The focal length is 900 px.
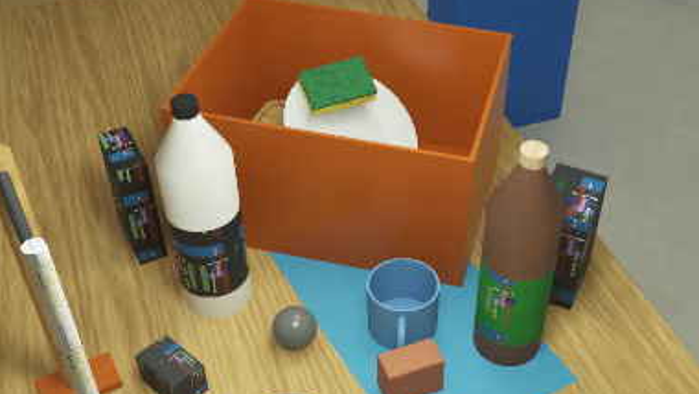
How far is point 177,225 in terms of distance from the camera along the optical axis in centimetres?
109.0

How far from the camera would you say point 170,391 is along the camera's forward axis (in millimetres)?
1061

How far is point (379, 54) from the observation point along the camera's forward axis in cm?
136.7

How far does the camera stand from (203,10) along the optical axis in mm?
1779

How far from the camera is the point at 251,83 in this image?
1.435 meters

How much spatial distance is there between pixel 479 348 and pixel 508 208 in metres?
0.241

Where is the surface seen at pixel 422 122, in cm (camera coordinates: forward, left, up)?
(142.6, -11.5, 11.8)

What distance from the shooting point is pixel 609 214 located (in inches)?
101.87

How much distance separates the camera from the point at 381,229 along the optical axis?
1187 millimetres

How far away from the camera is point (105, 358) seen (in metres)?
1.127

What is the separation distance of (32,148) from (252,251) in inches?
16.92

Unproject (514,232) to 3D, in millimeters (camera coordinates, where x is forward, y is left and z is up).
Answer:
(966, -178, -39)

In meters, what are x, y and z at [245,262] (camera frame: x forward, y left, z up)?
(1.171, 0.132, -0.084)

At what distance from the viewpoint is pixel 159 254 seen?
1268 millimetres
